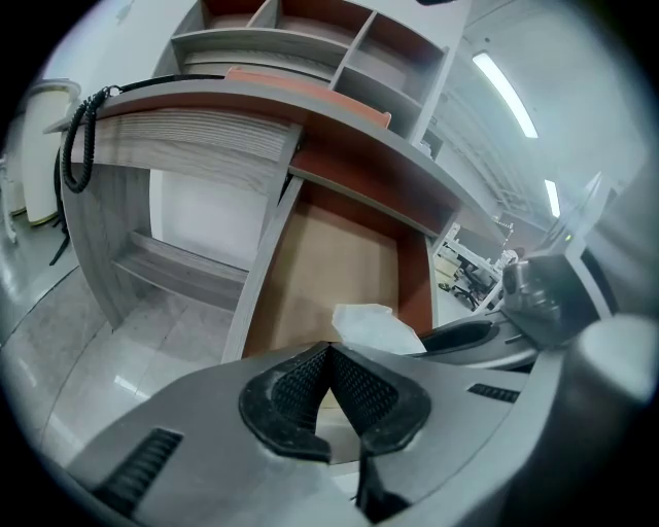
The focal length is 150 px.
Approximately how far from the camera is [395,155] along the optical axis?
10.7 centimetres

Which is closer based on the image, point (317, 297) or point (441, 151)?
point (317, 297)

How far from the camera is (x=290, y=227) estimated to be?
186 mm

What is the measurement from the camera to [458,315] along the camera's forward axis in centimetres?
203.9

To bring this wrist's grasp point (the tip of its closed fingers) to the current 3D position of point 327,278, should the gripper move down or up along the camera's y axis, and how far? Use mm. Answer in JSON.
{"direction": "up", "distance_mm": 34}

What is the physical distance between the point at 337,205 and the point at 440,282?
290.7 centimetres

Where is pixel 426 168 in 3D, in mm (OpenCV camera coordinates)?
(80, -78, 104)

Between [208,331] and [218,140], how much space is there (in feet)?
2.219

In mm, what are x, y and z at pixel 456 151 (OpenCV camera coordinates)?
(2870, -2509, 2451)

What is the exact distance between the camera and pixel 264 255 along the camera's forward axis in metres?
0.107

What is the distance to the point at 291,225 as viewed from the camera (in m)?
0.188

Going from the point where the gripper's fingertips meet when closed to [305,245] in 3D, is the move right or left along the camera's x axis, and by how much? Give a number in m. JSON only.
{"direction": "left", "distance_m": 0.038}

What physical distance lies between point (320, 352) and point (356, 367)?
28 mm

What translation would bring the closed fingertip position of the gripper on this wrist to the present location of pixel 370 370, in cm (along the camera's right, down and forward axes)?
(1.1, -0.2, -4.6)

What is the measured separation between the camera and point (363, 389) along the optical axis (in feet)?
0.212

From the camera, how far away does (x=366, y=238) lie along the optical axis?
0.755 feet

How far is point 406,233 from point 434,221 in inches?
2.12

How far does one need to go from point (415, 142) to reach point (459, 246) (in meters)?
2.293

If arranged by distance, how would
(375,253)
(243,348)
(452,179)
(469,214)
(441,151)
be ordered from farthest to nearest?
(441,151), (375,253), (469,214), (452,179), (243,348)

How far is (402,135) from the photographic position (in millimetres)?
392

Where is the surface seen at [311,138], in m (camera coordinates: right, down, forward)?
(-0.019, -0.131, 0.137)

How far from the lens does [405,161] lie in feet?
0.357

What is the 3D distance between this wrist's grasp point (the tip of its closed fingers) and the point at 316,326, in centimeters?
5.5

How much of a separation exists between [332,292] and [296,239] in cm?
7.8

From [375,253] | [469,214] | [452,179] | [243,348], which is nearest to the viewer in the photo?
[243,348]

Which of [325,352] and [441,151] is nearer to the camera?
[325,352]

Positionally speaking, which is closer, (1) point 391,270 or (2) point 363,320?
(2) point 363,320
